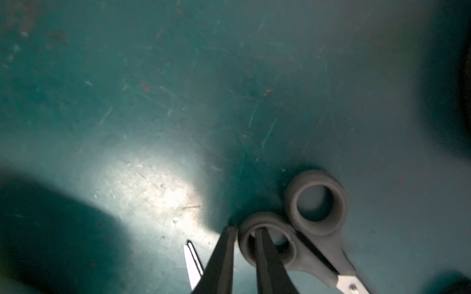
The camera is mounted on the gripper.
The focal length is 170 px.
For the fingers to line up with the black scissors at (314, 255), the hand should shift 4.5 cm right.
